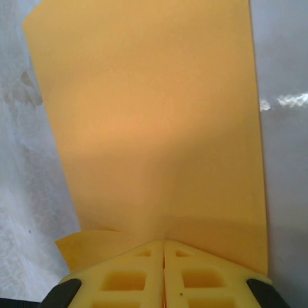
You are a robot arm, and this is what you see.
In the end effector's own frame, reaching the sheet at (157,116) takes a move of 0.3 cm to the left, 4.9 cm up and 1.0 cm forward.
